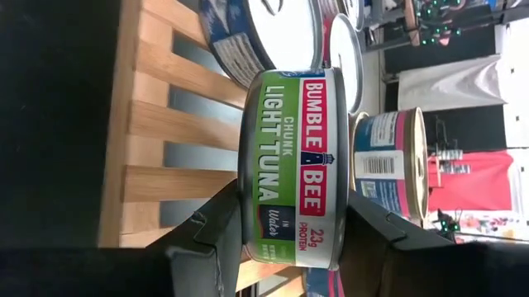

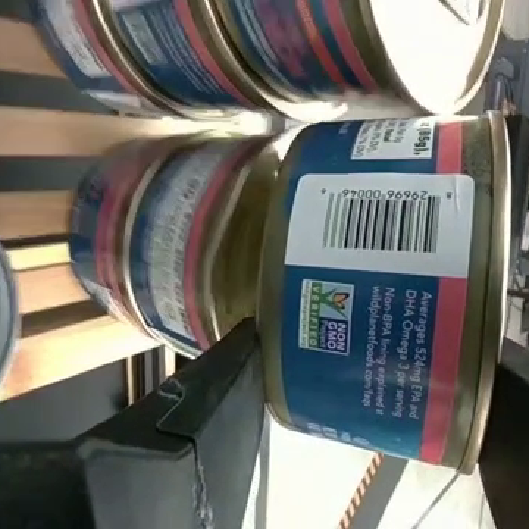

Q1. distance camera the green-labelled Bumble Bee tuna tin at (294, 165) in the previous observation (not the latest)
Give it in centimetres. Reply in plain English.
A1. I'd say 8.2 centimetres.

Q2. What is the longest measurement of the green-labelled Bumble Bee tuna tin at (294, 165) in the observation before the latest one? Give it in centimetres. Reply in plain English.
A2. Maybe 6.8 centimetres.

